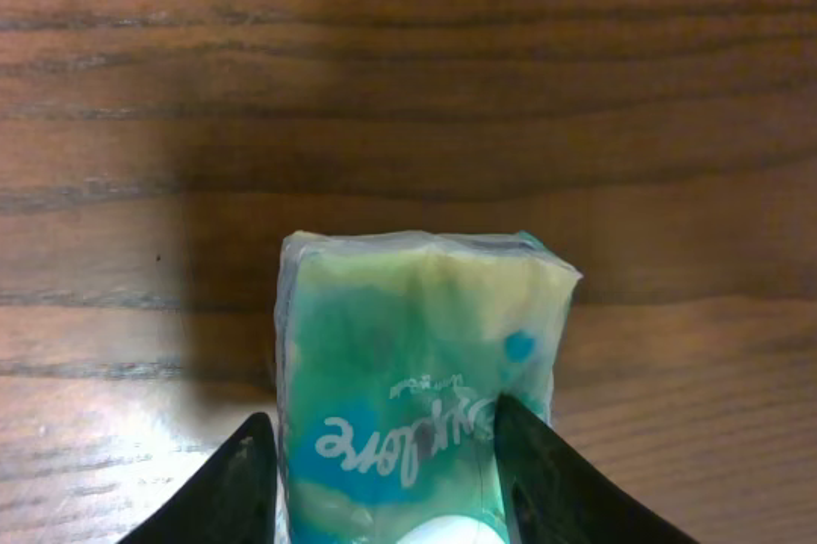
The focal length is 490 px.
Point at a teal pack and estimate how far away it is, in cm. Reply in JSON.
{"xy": [422, 315], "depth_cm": 8.6}
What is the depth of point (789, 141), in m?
0.119
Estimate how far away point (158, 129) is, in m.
0.094
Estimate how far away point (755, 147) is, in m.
0.118
